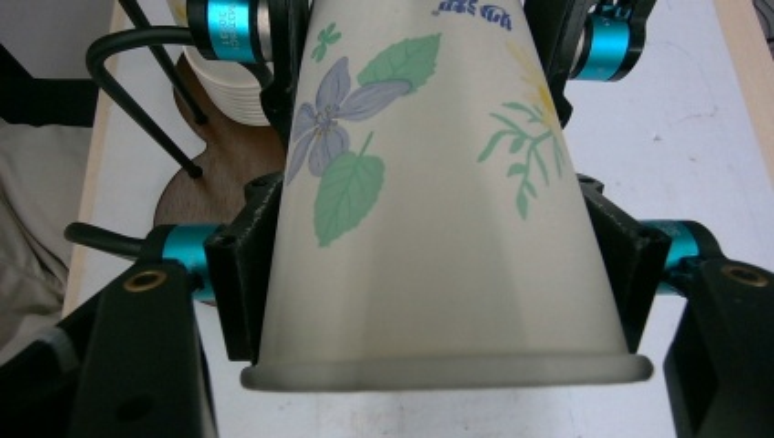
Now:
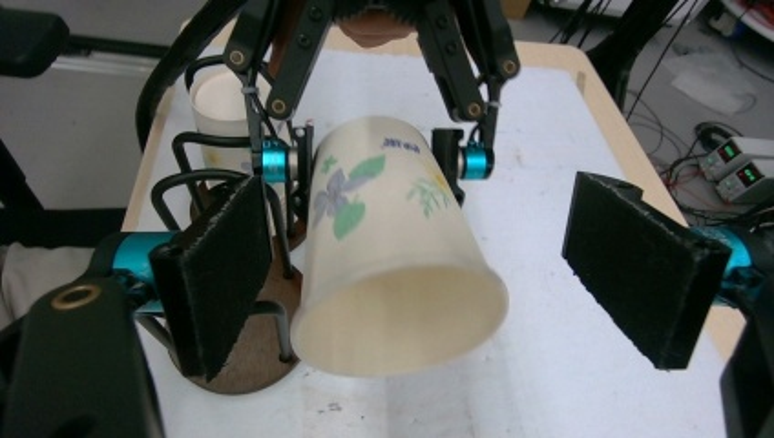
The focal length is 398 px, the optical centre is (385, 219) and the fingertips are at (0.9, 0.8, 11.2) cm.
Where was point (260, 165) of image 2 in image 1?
[203, 25]
